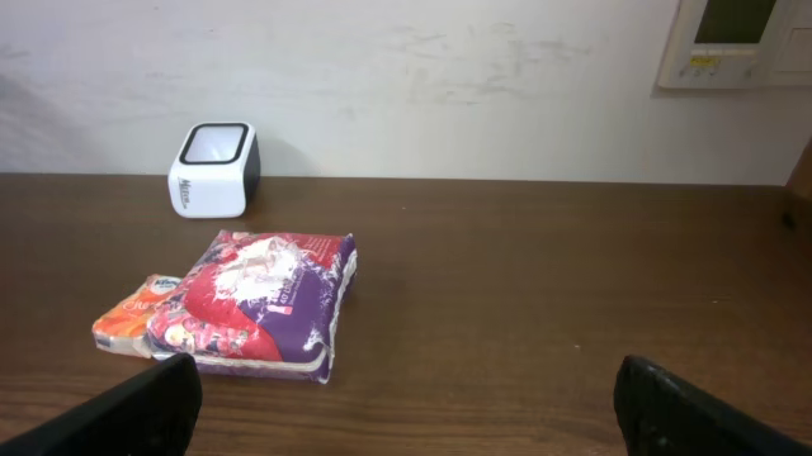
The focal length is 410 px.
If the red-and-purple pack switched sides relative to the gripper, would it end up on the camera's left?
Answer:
no
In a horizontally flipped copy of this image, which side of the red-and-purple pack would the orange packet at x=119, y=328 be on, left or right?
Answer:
right
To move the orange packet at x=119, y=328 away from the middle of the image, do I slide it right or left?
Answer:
left
